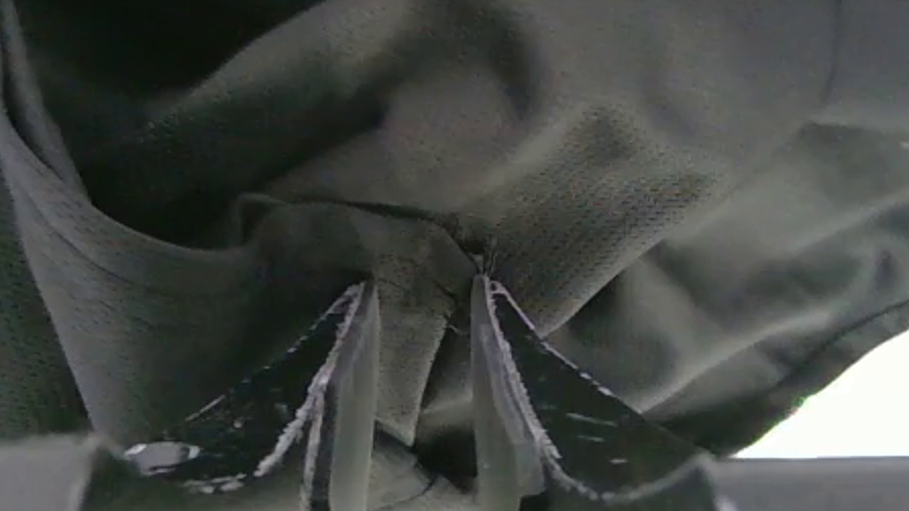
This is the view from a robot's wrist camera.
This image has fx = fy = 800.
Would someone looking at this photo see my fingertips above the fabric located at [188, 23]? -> no
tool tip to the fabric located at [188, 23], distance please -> 6.4 cm
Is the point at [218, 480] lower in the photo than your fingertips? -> yes
